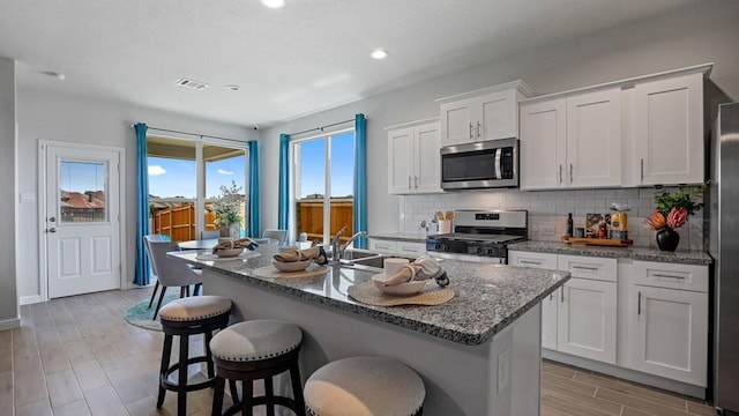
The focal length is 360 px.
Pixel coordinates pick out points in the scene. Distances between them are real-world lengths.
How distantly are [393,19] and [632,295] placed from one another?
2752 millimetres

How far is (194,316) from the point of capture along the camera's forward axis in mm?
2023

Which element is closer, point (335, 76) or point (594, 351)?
point (594, 351)

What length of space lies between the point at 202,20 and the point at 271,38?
0.59 metres

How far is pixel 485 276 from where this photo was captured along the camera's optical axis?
5.56ft

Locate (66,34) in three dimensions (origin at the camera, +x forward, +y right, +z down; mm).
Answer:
(3232, -2693, -1544)

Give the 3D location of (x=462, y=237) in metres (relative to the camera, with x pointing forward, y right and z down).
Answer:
(3.55, 0.91, 0.29)

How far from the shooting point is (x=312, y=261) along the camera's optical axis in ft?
6.63

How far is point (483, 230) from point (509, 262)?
0.82 m

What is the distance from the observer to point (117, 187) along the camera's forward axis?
216 inches

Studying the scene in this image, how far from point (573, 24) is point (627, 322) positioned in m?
2.43

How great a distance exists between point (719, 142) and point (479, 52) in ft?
6.95

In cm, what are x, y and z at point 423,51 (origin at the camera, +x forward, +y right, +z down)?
(361, 53, -155)

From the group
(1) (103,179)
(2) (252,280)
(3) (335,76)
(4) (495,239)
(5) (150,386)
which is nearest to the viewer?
(2) (252,280)

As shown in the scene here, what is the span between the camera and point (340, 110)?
221 inches

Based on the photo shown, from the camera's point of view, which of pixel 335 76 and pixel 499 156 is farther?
pixel 335 76

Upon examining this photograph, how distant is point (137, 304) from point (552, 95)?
5.25 meters

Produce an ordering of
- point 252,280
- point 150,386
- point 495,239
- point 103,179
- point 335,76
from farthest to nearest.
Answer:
point 103,179, point 335,76, point 495,239, point 150,386, point 252,280

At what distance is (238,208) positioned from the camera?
6.41 m

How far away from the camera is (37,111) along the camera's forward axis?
4852 millimetres

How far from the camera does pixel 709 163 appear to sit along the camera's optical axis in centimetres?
259

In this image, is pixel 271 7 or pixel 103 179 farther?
pixel 103 179

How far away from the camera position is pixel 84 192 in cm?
528
